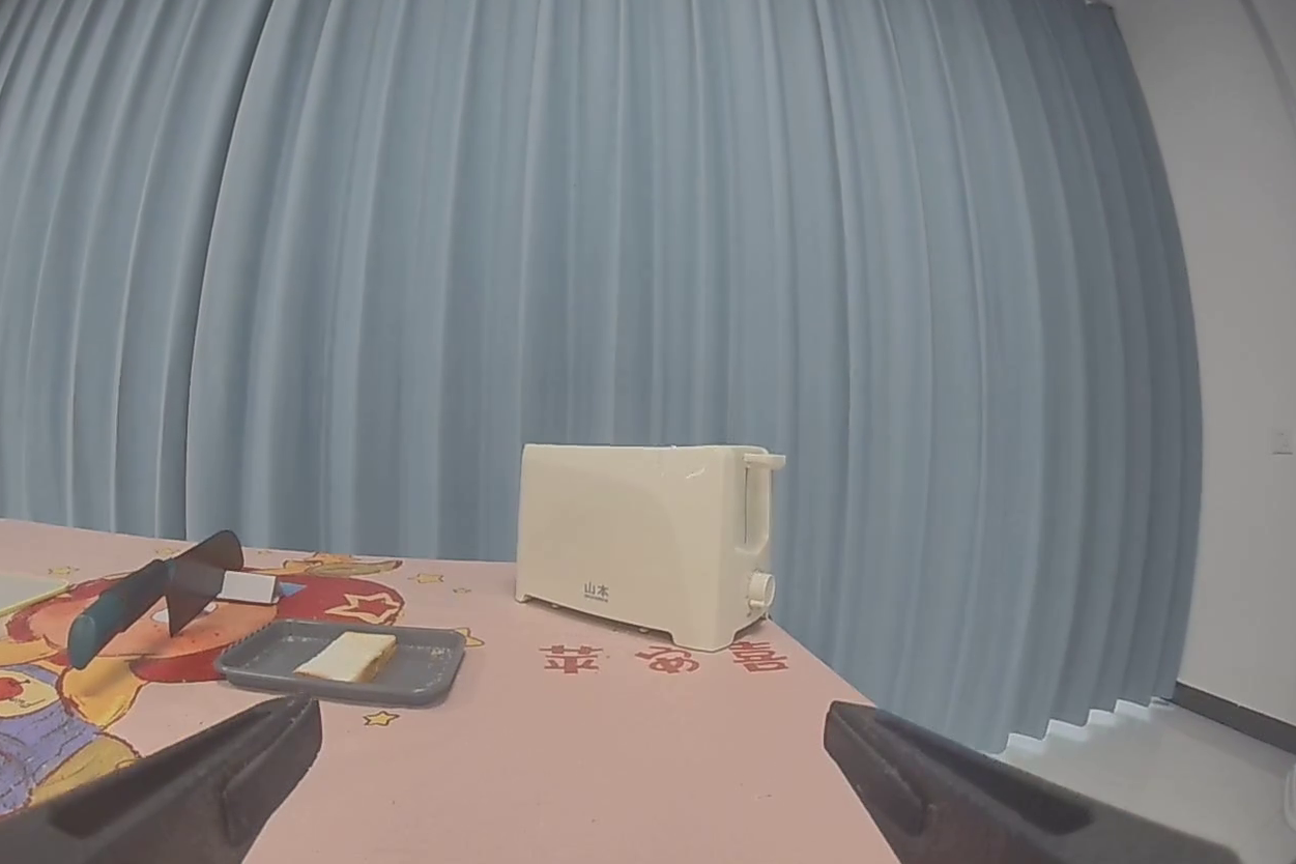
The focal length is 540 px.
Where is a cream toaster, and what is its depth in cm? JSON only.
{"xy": [656, 540], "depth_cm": 43.0}
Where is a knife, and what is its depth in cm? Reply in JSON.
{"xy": [186, 584], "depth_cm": 37.7}
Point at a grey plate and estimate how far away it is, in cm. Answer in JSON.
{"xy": [414, 678], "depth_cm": 32.9}
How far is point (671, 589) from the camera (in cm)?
41.9
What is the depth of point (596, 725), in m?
0.289
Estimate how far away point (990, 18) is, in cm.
124.1
